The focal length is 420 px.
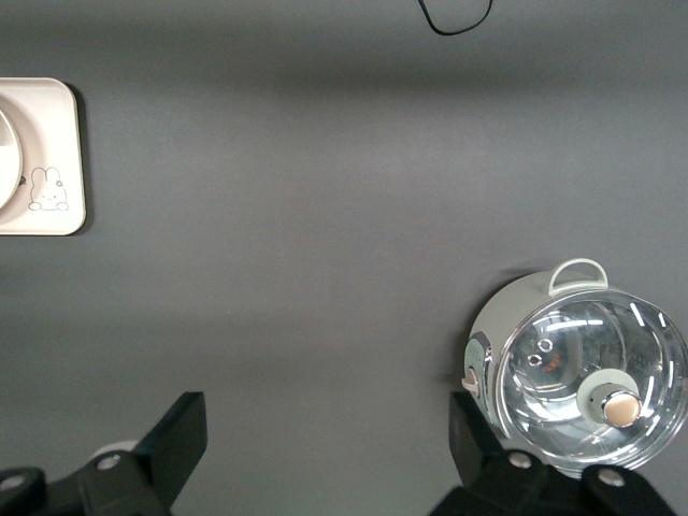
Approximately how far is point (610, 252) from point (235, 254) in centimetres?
55.7

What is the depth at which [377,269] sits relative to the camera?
2.041ft

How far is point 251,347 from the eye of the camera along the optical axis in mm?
642

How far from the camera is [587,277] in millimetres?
554

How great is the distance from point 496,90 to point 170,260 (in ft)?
1.755

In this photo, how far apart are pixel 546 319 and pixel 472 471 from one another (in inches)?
18.79

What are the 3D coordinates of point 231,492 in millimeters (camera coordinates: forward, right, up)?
(677, -189, -383)

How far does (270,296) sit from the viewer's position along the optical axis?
63.0 centimetres

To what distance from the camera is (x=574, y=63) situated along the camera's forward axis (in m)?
0.578

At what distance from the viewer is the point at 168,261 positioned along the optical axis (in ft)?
2.049

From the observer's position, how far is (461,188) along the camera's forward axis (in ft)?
1.982

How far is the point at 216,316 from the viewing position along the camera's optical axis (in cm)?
63.5

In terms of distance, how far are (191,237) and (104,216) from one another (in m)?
0.134

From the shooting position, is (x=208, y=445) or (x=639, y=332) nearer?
(x=639, y=332)

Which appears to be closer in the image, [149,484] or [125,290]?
[149,484]

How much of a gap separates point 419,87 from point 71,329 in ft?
2.098

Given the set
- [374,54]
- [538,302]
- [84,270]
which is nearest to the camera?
[538,302]

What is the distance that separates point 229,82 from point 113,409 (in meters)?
0.537

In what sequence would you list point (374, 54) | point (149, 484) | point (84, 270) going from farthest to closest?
point (84, 270) > point (374, 54) > point (149, 484)

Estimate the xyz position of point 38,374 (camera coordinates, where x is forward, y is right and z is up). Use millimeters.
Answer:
(652, -488, -182)

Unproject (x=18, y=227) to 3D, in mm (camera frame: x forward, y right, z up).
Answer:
(617, -492, 48)

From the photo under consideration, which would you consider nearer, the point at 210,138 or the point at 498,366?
the point at 498,366

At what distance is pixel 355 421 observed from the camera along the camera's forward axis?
658mm
